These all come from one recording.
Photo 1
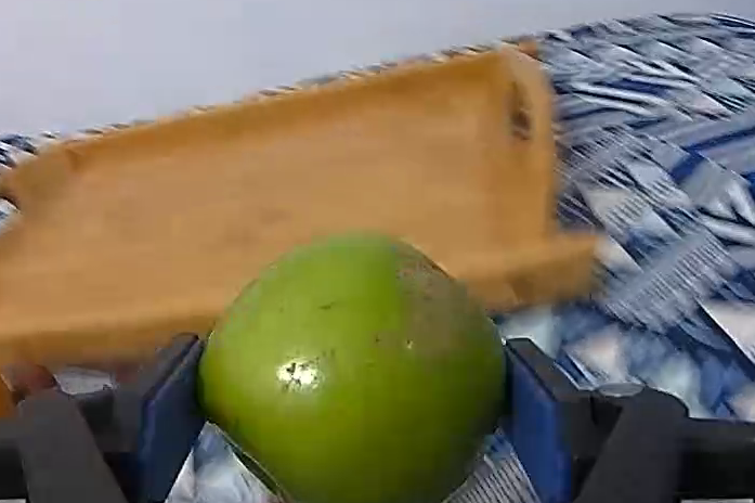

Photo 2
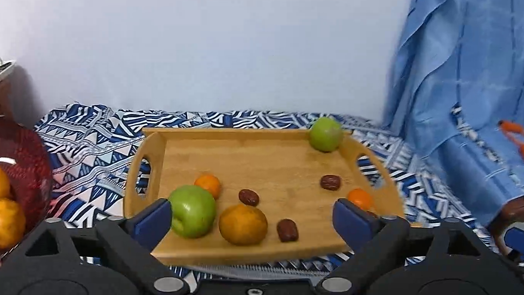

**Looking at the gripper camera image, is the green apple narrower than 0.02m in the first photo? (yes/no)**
no

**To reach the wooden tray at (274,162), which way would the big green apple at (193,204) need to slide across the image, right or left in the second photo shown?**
right

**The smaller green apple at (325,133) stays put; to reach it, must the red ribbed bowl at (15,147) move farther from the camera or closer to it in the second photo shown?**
farther

